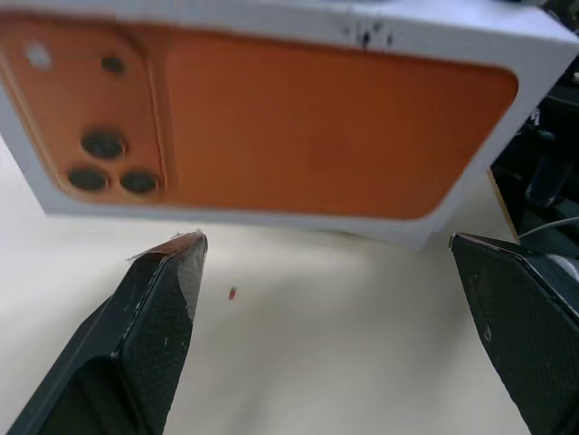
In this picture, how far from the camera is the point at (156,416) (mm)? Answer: 68 mm from the camera.
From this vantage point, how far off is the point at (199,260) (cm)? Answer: I'd estimate 9.6 cm.
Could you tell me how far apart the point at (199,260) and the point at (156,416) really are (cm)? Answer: ~3.9 cm
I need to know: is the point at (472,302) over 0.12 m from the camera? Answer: no
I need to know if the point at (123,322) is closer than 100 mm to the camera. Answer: yes
